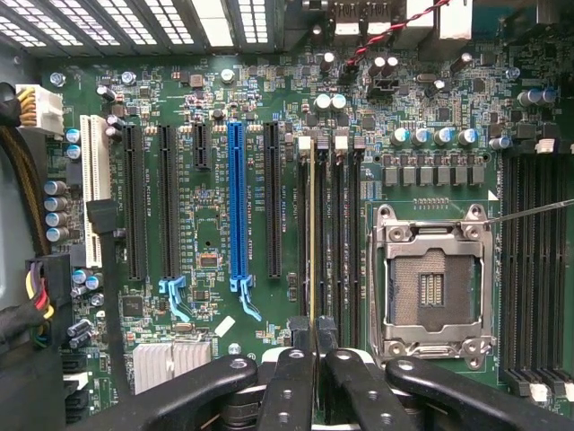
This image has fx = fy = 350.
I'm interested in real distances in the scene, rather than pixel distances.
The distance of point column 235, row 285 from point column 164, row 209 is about 6.2 cm.
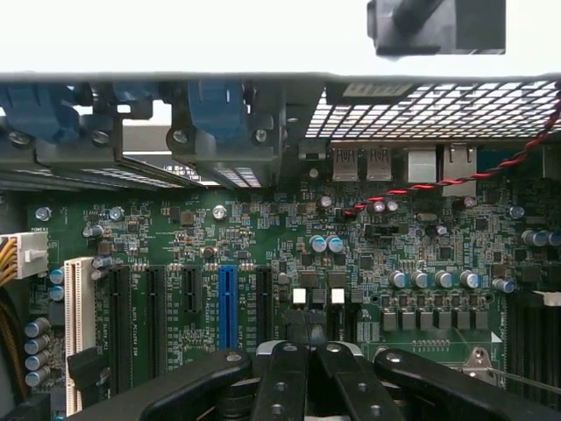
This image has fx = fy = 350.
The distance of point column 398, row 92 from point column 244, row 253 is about 14.7 cm.
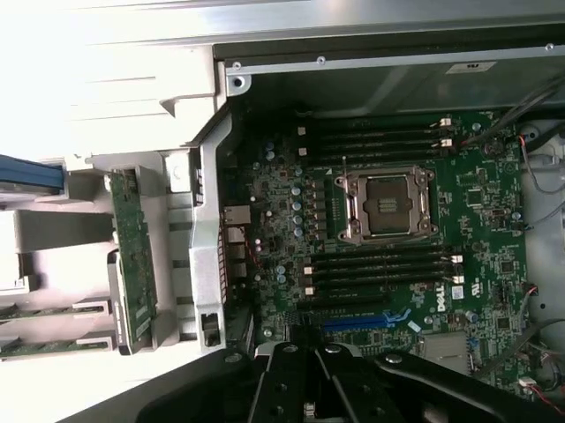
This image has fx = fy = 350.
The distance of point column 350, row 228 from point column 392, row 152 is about 8.9 cm.
